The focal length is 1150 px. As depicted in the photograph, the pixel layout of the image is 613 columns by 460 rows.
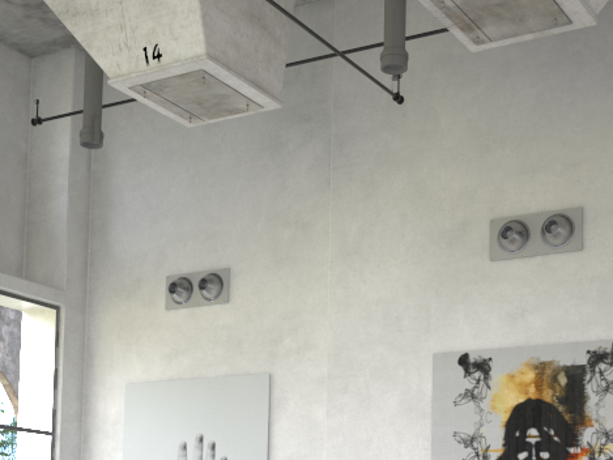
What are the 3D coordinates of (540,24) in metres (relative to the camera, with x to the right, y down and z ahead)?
(1.89, -1.62, 9.85)

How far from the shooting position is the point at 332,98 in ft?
47.0

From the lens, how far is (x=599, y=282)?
11959 millimetres

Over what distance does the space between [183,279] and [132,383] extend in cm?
159

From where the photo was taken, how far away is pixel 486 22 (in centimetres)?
985

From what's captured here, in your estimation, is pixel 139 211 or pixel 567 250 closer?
pixel 567 250

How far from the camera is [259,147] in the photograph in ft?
50.2

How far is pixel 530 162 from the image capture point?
41.8ft

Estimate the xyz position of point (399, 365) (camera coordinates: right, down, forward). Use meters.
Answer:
(1.05, 1.50, 12.93)

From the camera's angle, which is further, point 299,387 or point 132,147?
point 132,147

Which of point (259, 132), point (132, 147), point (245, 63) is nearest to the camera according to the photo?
point (245, 63)

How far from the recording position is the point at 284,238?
14.7 meters

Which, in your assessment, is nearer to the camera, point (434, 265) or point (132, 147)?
point (434, 265)

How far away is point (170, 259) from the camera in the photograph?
15647 mm

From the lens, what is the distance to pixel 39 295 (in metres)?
15.5

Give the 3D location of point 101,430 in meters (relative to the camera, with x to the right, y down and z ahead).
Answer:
(-2.82, 2.71, 15.58)

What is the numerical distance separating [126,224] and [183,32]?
615cm

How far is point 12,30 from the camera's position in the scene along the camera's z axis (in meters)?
16.4

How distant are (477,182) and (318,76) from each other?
9.94ft

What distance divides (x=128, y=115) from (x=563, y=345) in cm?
749

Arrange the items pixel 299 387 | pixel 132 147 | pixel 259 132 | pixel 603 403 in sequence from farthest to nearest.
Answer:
pixel 132 147
pixel 259 132
pixel 299 387
pixel 603 403

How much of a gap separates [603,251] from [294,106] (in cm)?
480

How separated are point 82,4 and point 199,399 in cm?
565
